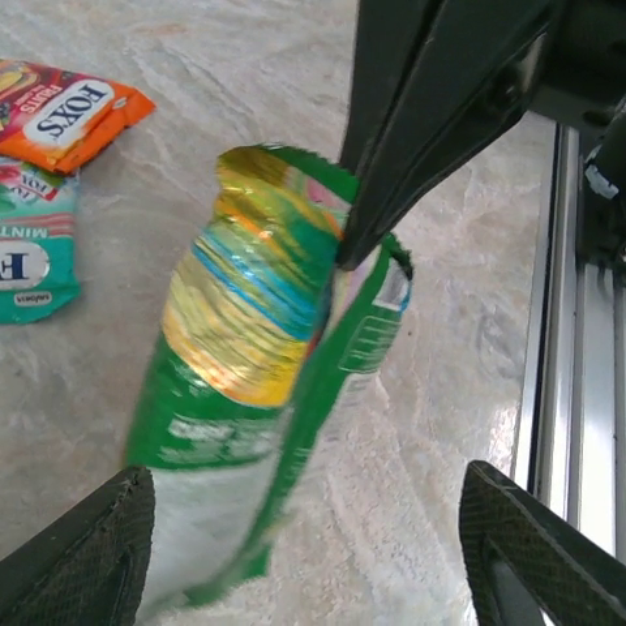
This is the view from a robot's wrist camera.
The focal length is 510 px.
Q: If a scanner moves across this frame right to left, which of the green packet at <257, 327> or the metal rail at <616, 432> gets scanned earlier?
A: the metal rail
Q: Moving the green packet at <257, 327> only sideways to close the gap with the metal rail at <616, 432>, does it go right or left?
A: right
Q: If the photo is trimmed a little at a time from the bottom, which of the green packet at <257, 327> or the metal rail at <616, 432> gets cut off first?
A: the metal rail
